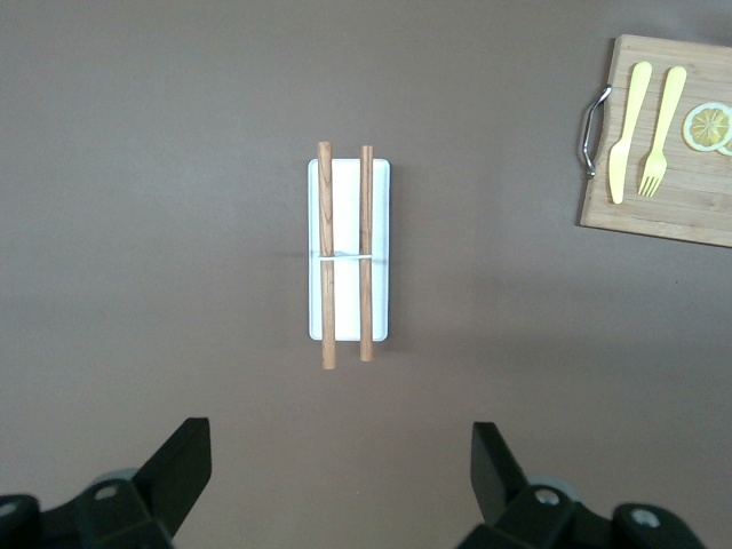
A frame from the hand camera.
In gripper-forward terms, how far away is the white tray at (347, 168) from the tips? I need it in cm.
41.1
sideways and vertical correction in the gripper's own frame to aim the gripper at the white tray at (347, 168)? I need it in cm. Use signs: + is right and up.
(-1.9, 16.7)
